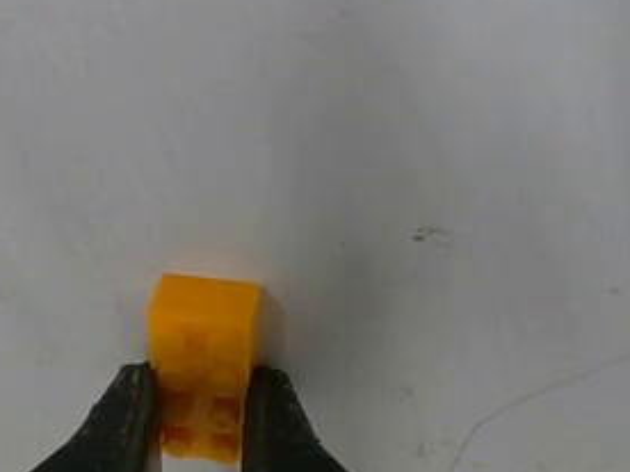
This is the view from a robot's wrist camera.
The spot at pixel column 455, row 404 sits 5.7 inches from the camera.
Comparing the spot at pixel column 281, row 197 and the spot at pixel column 475, row 432, the smaller distance from the camera belongs to the spot at pixel column 281, row 197.
The spot at pixel column 574, row 30 sits 4.3 inches from the camera.
By my estimate, the spot at pixel column 69, row 354 is 5.9 inches from the camera.
